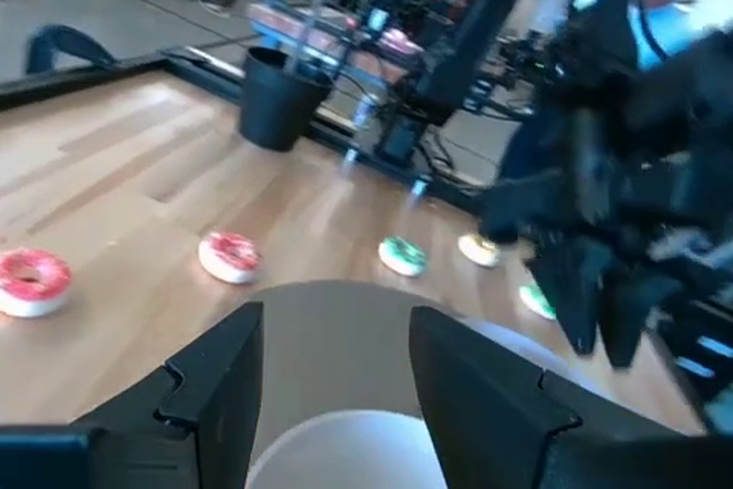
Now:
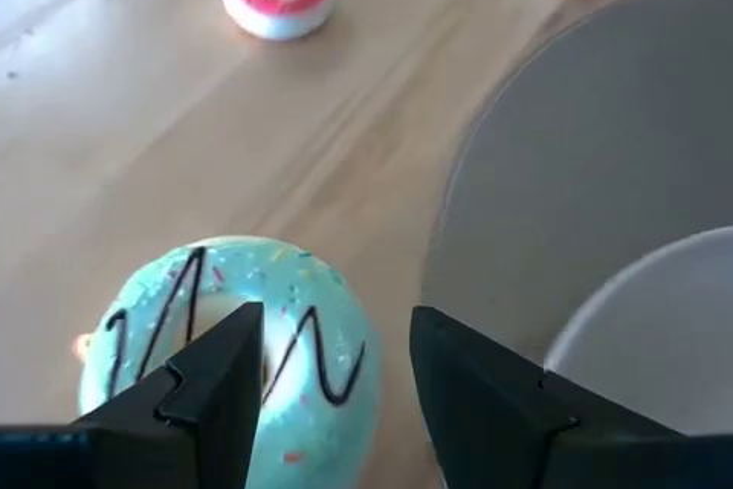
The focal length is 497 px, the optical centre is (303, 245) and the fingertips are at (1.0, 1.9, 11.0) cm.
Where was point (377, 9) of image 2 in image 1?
[105, 297]
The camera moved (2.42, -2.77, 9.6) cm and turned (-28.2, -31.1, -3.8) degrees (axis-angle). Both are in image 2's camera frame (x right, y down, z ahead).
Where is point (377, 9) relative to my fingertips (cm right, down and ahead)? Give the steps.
Match in image 1: (105, 297)
Lens distortion: small, but the point shifts too little to triangulate reliably
Estimated depth ≈ 23.9 cm
Right of the camera = (x − centre x) × depth / focal length = (377 − 303) × 23.9 / 497 = 3.6 cm
Down from the camera = (y − centre y) × depth / focal length = (9 − 245) × 23.9 / 497 = -11.3 cm
Offset = (right, down, depth) − fingertips = (3.6, -11.3, 23.9) − (1.0, 1.9, 11.0) = (2.6, -13.2, 12.9) cm
Between the fingers? no
